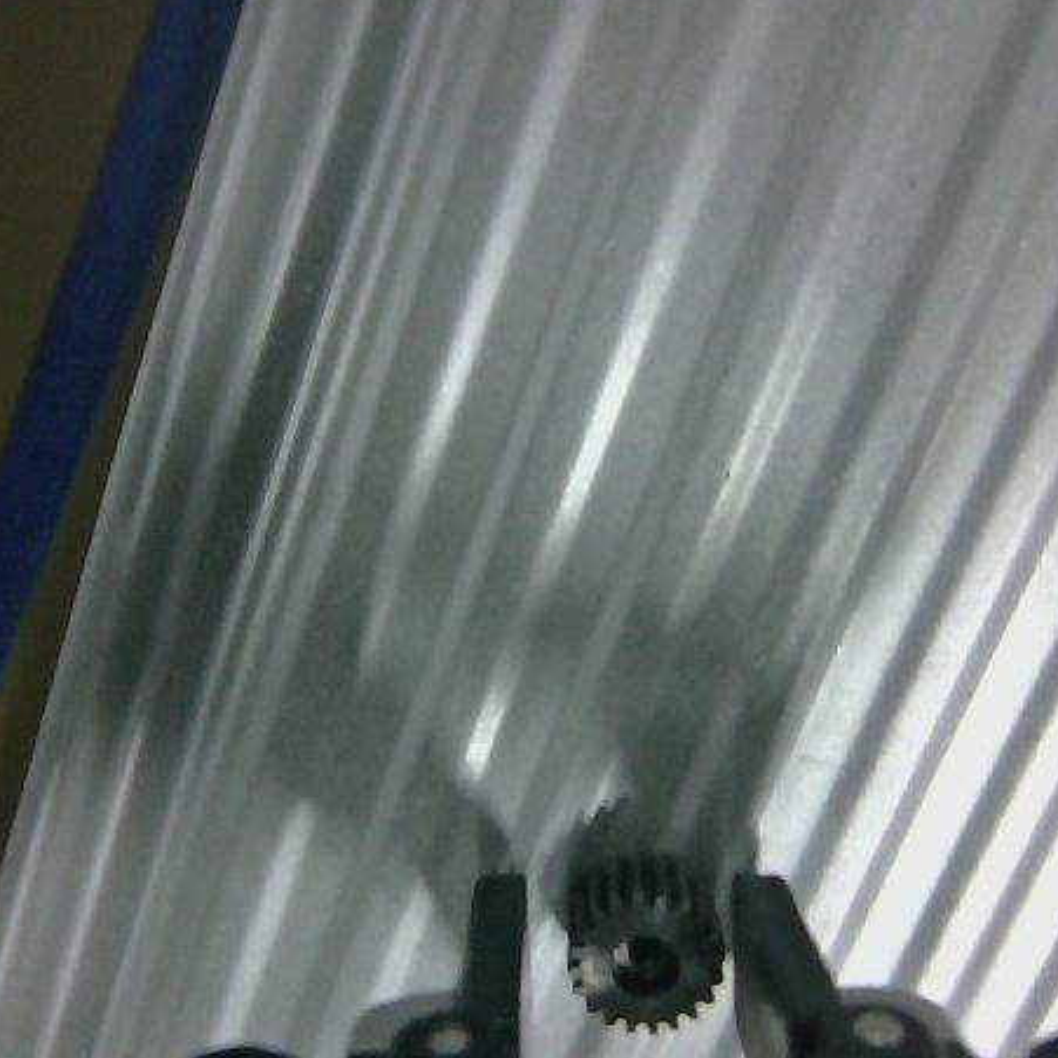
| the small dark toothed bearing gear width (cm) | 2.0 |
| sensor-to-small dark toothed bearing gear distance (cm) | 15.0 |
